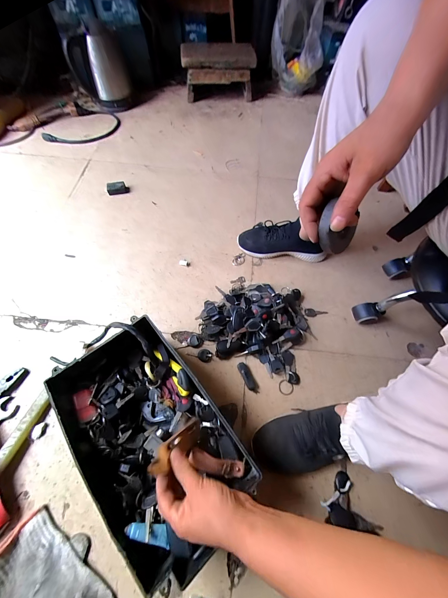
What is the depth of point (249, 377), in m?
0.511
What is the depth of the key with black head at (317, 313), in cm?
59.7
